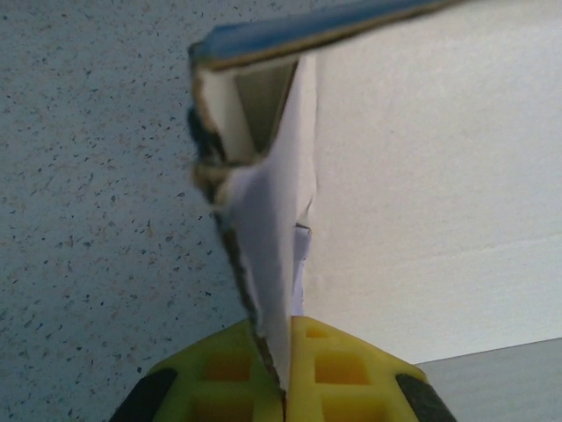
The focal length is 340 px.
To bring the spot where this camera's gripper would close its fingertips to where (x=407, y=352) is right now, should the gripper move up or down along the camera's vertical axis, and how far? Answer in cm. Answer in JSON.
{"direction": "down", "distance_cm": 2.2}

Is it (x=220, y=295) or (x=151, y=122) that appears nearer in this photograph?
(x=220, y=295)

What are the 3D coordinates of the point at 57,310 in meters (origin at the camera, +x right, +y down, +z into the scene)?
(-0.102, 0.046, 0.155)

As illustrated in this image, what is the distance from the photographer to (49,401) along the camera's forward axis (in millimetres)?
140

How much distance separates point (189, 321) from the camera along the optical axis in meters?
0.148

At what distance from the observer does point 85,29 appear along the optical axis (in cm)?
23.4

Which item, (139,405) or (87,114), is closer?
(139,405)

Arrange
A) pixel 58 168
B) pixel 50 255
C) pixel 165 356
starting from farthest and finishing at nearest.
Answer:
1. pixel 58 168
2. pixel 50 255
3. pixel 165 356

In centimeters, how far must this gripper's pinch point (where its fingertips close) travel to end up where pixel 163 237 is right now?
9.5

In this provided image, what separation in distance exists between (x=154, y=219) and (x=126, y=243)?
1.8 centimetres

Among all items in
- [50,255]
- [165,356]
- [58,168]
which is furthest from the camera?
[58,168]

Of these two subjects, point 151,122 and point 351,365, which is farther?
point 151,122

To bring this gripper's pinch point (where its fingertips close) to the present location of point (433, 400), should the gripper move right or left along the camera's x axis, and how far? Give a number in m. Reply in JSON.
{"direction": "right", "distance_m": 0.023}

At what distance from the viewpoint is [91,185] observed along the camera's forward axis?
181mm

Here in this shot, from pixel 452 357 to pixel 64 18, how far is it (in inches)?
12.33

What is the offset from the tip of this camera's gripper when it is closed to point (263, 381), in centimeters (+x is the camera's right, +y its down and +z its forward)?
(-0.4, -0.4, -3.3)

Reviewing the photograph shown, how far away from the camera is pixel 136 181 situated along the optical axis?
0.590ft

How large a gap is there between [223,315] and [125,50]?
0.184m

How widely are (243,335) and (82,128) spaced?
0.588 ft

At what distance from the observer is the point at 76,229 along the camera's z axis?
0.562 feet

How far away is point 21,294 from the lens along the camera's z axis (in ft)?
0.523

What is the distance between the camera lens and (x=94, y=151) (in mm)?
190

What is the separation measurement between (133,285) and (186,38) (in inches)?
6.32

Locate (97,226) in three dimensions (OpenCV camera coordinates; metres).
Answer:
(-0.092, 0.008, 0.171)

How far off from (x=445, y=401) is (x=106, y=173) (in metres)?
0.190

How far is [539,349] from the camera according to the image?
0.133 m

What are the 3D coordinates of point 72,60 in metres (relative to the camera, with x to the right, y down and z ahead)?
(-0.137, -0.099, 0.223)
